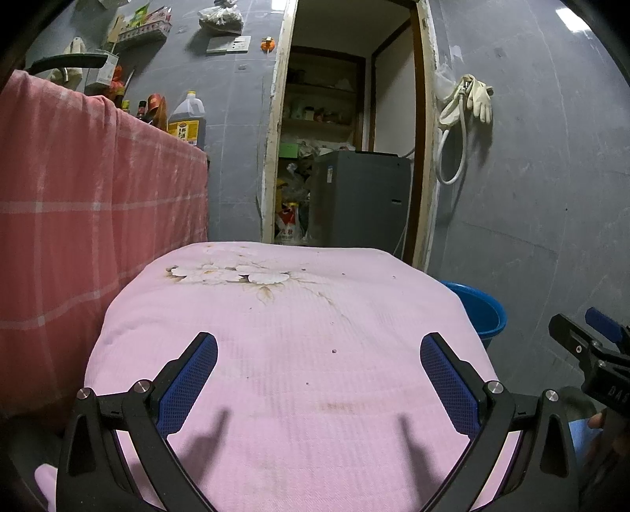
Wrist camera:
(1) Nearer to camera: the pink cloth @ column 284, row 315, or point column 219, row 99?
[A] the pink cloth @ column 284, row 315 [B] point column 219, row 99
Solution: [A]
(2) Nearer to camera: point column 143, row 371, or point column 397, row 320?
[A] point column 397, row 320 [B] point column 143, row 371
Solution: [B]
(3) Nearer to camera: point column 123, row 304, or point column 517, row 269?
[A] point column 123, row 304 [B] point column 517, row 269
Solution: [A]
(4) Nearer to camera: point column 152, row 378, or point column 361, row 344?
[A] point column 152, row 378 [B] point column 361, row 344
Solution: [A]
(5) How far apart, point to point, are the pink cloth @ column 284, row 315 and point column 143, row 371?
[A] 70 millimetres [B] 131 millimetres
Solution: [B]
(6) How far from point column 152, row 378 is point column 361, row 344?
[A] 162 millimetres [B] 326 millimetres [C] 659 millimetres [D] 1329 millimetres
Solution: [A]
